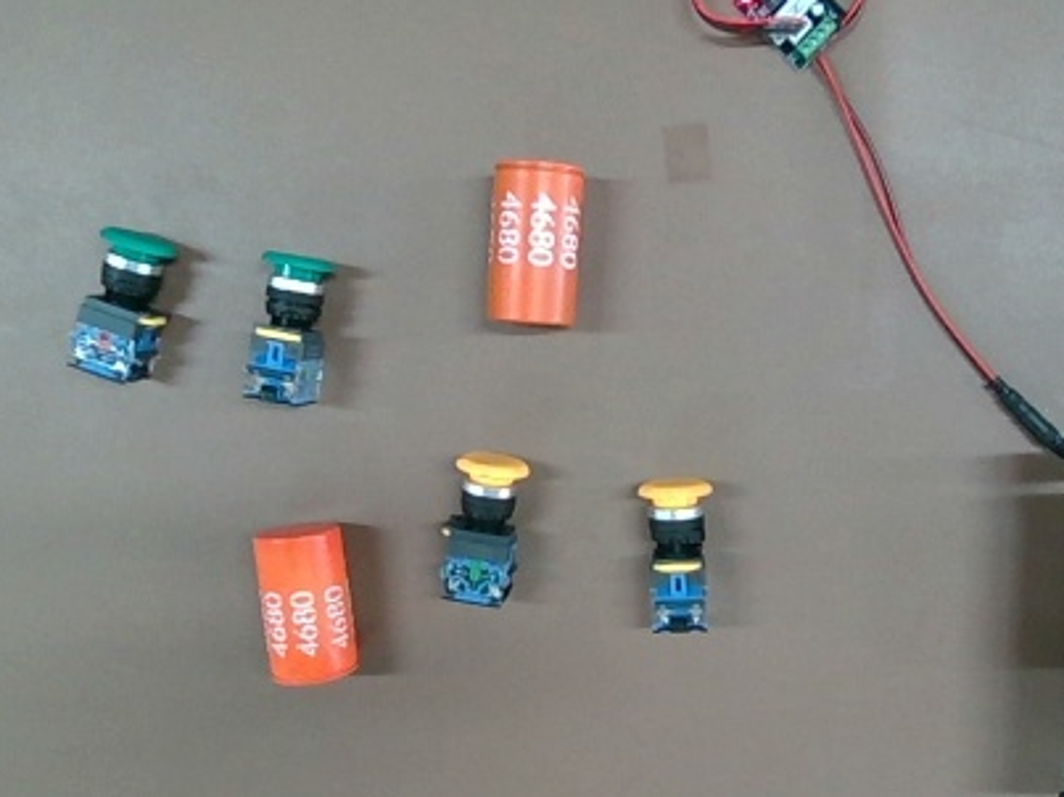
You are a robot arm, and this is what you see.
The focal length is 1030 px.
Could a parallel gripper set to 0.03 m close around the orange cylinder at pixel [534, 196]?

no

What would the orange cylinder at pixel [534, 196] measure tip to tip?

0.079 m

